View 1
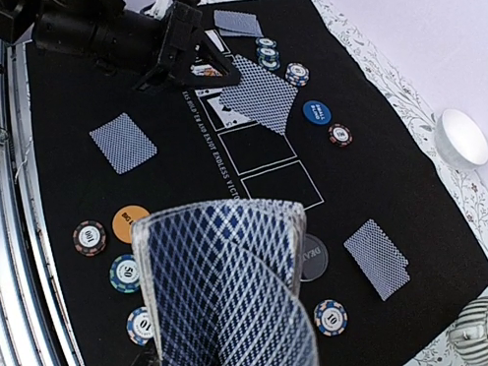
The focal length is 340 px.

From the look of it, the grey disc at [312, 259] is 40.2 centimetres from the camera.
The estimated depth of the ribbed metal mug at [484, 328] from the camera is 32.8 centimetres.
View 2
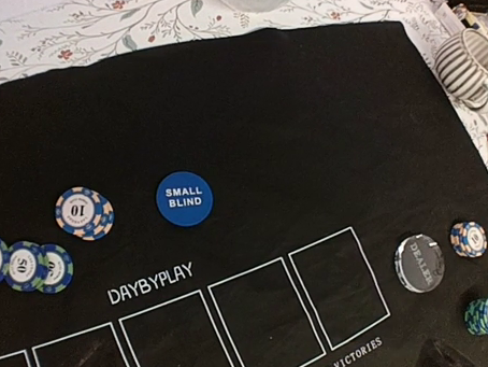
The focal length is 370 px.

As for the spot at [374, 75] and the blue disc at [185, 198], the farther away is the spot at [374, 75].
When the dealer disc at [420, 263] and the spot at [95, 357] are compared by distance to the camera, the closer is the spot at [95, 357].
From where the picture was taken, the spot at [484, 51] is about 42.7 centimetres away.
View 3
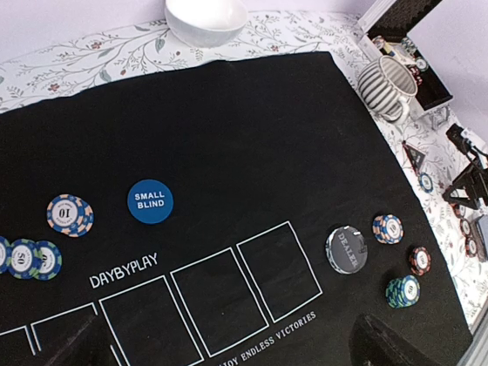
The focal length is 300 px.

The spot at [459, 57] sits 59.5 centimetres from the camera.
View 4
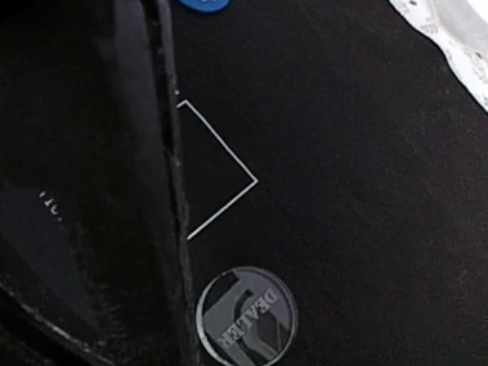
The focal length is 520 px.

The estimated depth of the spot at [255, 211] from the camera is 32.5 centimetres.
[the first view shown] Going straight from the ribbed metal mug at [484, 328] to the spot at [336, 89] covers 45.0 centimetres.
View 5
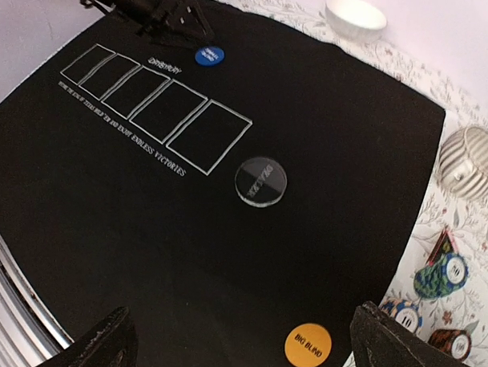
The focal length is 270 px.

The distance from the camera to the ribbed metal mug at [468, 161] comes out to 25.7 centimetres.
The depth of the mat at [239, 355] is 23.5 centimetres.
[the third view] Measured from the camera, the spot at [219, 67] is 40.3 centimetres away.
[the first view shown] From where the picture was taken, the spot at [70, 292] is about 32.7 centimetres away.
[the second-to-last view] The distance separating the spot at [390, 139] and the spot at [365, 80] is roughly 5.1 centimetres.
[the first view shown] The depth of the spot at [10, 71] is 45.9 centimetres.
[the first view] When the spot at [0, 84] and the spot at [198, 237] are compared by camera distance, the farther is the spot at [0, 84].
